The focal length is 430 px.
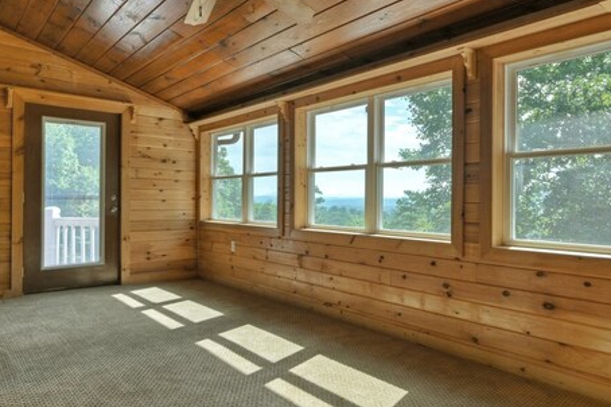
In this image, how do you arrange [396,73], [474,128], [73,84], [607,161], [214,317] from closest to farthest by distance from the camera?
[607,161], [474,128], [396,73], [214,317], [73,84]

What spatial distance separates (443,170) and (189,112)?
3.73 metres

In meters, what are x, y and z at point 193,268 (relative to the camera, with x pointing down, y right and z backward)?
(0.82, -1.40, -5.58)

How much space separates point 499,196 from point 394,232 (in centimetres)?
92

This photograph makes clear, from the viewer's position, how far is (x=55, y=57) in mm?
4690

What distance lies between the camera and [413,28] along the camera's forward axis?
2832 millimetres

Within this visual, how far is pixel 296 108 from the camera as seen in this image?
4028 mm

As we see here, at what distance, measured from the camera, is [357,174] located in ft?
11.6

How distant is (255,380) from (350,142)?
2.03 metres

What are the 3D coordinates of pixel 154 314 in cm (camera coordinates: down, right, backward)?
(95, -129, -384)

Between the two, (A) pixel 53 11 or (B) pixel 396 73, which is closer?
(B) pixel 396 73

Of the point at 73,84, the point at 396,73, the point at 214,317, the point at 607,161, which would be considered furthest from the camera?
the point at 73,84

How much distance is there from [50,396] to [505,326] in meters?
2.48

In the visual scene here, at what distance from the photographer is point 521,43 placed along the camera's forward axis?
2364 mm

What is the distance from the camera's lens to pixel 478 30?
2.51 meters

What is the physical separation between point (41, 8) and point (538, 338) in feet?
14.9

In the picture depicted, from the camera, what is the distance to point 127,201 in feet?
16.7

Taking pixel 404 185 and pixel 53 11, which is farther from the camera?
pixel 53 11

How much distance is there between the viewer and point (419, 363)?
2635 millimetres

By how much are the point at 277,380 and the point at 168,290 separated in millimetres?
2684

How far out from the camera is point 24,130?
14.9 feet

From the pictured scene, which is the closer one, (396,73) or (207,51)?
(396,73)

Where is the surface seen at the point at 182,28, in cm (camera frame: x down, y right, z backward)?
(-139, -97, -345)
